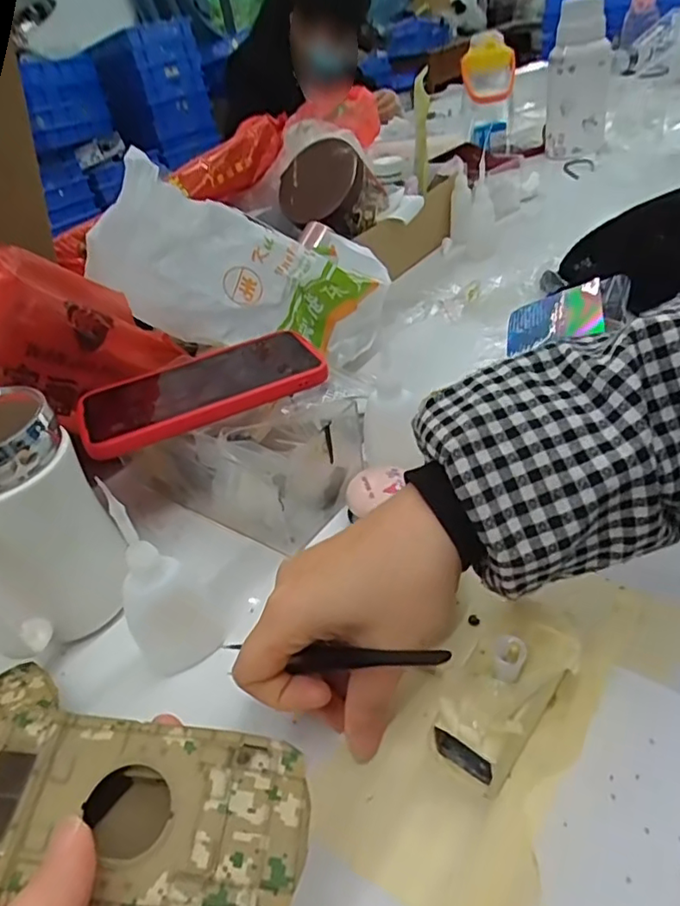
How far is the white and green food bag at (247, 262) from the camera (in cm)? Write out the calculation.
Edges: (99, 221), (373, 339)
Physical span ≈ 23.9 cm
Apparent span = sqrt((373 - 99)^2 + (339 - 221)^2) = 298 px
Focal length ≈ 590 px
Distance from the camera = focal length * physical span / apparent span = 590 * 23.9 / 298 = 47.3 cm
